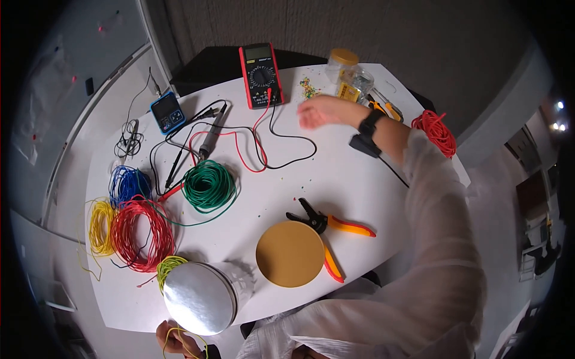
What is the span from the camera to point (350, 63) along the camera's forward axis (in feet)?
1.44

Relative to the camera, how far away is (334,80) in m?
0.49

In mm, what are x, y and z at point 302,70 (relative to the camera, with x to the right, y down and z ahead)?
(39, -346, 520)

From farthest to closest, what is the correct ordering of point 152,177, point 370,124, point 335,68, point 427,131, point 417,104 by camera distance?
point 417,104, point 335,68, point 427,131, point 152,177, point 370,124

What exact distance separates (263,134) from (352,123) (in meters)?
0.20

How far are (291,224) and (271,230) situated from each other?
0.03 metres

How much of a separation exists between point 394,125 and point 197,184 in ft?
1.29

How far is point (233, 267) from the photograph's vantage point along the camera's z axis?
0.918 feet

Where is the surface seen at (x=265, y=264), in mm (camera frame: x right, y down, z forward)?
(-30, 103, 200)

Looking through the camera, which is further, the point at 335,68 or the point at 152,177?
the point at 335,68

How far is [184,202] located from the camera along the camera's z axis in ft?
1.06

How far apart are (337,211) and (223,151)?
270 mm

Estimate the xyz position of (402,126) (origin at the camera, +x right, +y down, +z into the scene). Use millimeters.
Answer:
(203, -94, 278)

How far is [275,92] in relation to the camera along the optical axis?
405 mm

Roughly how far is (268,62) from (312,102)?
162mm

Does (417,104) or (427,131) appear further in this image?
(417,104)

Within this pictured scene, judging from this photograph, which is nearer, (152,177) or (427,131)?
(152,177)

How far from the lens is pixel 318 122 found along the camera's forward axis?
16.17 inches

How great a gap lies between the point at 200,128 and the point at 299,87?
29.2cm

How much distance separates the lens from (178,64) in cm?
111.2

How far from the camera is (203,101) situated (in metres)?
0.44

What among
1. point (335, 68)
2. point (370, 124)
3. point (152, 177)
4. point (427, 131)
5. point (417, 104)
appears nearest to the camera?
point (370, 124)

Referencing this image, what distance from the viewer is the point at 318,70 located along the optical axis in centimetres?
52.5
